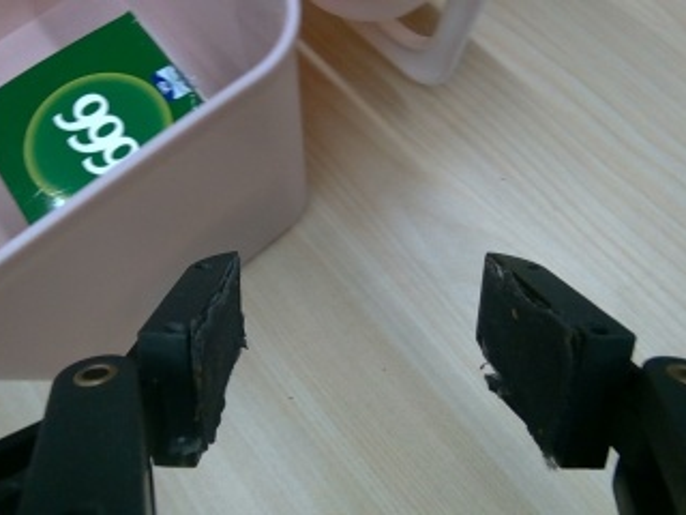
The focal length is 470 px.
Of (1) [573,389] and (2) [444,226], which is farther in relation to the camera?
(2) [444,226]

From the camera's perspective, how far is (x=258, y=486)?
20.4cm

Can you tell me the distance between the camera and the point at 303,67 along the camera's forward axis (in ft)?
0.869

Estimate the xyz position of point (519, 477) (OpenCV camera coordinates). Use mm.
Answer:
(78, 97, 208)

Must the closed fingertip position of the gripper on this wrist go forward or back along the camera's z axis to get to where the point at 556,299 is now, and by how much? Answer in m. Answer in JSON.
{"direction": "back", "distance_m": 0.032}

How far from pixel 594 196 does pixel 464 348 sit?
0.351 feet

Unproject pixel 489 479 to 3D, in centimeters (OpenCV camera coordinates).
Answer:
(6.5, 9.8, 20.8)

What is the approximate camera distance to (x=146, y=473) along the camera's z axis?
0.051 metres

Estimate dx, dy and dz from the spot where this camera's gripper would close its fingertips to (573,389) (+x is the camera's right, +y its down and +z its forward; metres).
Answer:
(0.032, 0.011, -0.041)

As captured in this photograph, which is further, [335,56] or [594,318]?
[335,56]

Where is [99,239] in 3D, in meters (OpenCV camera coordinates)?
(-0.065, -0.005, 0.121)

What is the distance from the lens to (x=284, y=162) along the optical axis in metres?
0.168

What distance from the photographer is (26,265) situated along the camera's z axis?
0.353 feet

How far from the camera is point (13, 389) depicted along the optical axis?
21.2 cm

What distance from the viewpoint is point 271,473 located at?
8.10 inches

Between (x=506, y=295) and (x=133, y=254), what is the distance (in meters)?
0.109

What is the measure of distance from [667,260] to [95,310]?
26.0 cm

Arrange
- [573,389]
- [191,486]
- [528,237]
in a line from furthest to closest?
[528,237], [191,486], [573,389]

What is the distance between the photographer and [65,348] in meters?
0.160

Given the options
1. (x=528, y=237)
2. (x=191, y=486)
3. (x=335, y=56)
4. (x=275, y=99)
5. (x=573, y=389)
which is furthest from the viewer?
(x=335, y=56)

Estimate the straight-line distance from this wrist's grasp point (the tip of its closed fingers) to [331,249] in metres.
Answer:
0.123

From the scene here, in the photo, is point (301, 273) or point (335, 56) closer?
point (301, 273)

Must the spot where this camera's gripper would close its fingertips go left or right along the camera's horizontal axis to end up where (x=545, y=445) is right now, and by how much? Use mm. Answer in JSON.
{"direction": "right", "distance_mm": 30}

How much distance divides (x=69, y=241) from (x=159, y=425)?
0.211 ft

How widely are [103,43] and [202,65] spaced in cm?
9.0

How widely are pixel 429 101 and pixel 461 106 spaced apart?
0.058ft

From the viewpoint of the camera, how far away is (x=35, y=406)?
0.689 ft
